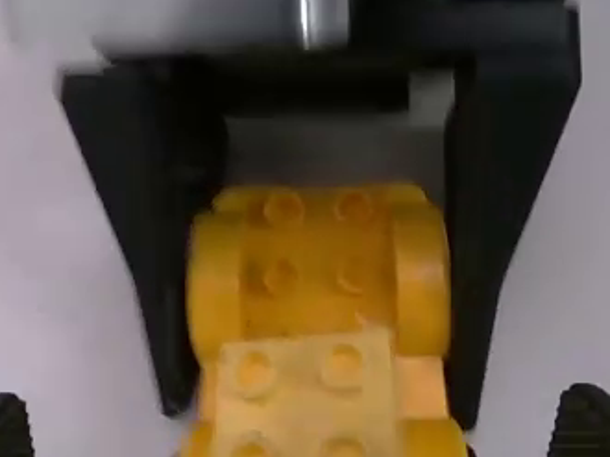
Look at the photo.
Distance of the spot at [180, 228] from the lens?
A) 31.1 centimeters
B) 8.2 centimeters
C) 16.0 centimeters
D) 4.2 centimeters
C) 16.0 centimeters

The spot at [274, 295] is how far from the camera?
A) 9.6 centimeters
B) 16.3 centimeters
B) 16.3 centimeters

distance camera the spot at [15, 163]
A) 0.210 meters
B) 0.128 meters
A) 0.210 meters

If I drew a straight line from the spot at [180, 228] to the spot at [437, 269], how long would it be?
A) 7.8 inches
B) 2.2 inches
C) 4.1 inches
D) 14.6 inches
B) 2.2 inches

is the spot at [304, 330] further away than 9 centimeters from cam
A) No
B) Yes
B) Yes

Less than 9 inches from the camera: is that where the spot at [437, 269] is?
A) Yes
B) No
A) Yes

